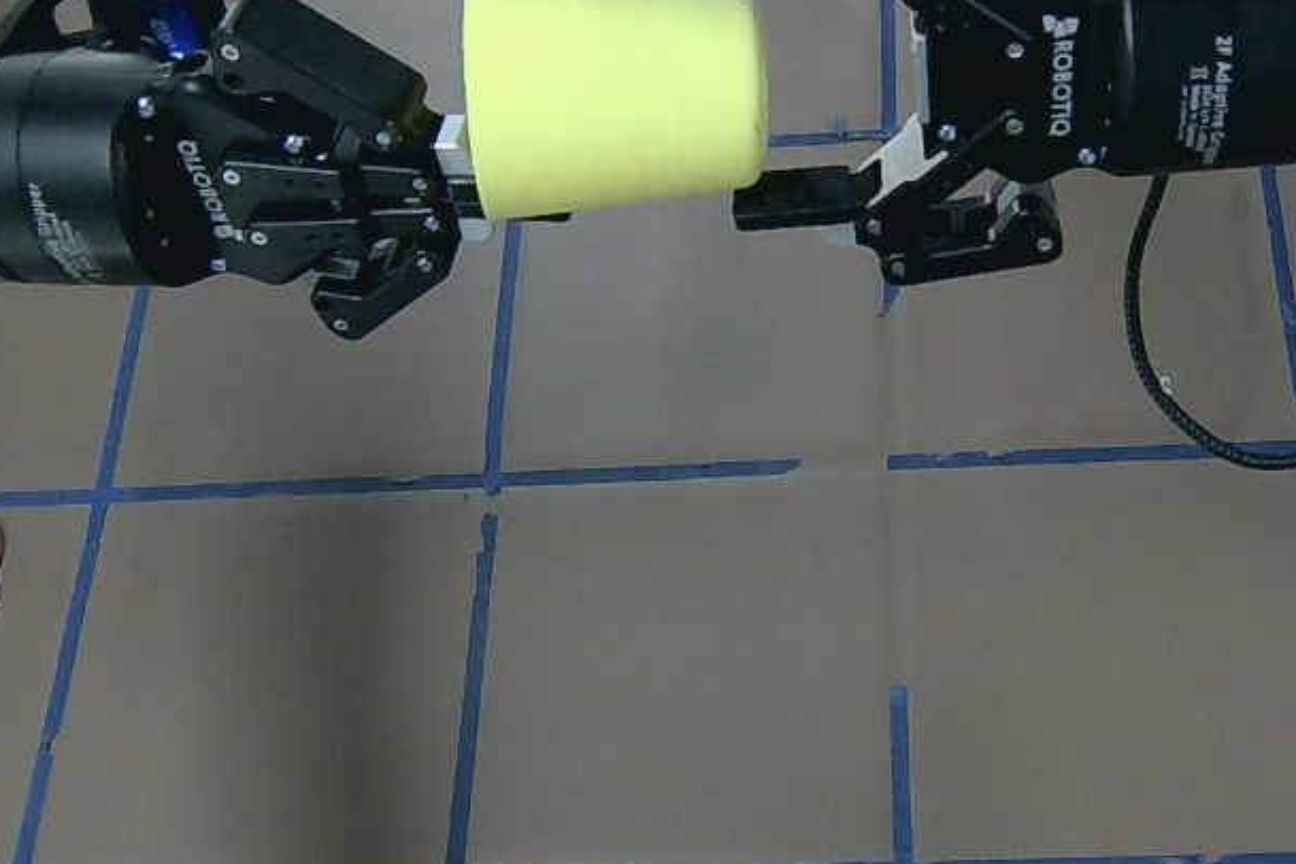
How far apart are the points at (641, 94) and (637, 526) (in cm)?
47.2
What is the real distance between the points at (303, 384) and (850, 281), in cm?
34.9
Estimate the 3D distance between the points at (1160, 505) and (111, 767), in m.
0.612
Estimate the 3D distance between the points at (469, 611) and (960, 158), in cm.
51.9
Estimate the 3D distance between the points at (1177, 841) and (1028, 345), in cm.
30.7
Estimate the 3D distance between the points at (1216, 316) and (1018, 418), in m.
0.139
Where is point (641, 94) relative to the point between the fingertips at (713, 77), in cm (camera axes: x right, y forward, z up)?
-1.9, -1.4, -0.9
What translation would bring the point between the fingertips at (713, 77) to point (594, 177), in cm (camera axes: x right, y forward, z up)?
-3.5, -0.1, -3.0
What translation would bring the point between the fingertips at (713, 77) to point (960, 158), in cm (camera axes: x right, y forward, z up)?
7.3, 0.3, -2.3
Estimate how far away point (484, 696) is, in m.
0.838
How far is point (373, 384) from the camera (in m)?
0.927
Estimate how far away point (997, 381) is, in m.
0.903
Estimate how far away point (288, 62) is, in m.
0.436
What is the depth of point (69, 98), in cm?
45.0
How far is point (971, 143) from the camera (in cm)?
44.0
